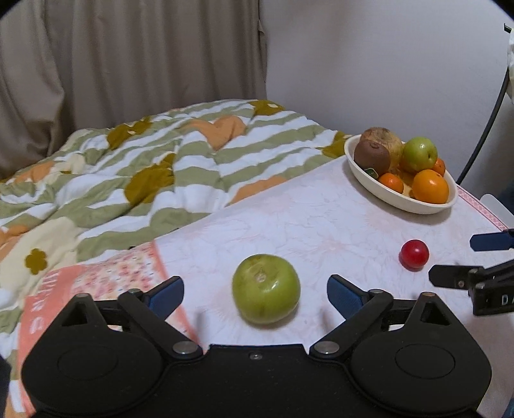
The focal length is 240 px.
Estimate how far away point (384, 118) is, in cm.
78.2
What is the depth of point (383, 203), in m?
0.29
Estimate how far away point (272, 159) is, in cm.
68.9
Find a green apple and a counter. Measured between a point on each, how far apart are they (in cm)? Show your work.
Green apple: at (266, 288), depth: about 15.7 cm
Counter: at (305, 219), depth: about 26.6 cm
Gap in the image plane: about 6.9 cm
Depth gap = 26.6 - 15.7 = 10.9 cm
Total distance = sqrt(gap in the image plane^2 + depth gap^2) = sqrt(6.9^2 + 10.9^2) = 12.9 cm
